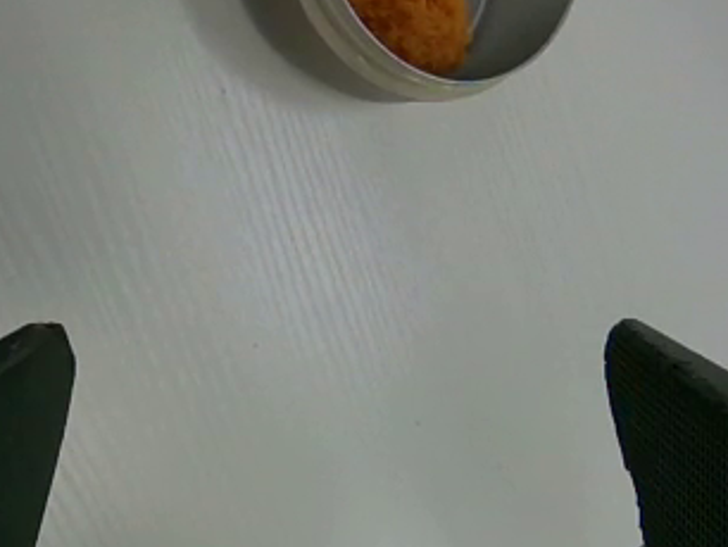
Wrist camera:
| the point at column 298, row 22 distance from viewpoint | 31.2 cm. |
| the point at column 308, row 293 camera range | 34.4 cm. |
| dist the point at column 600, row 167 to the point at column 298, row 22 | 16.8 cm. |
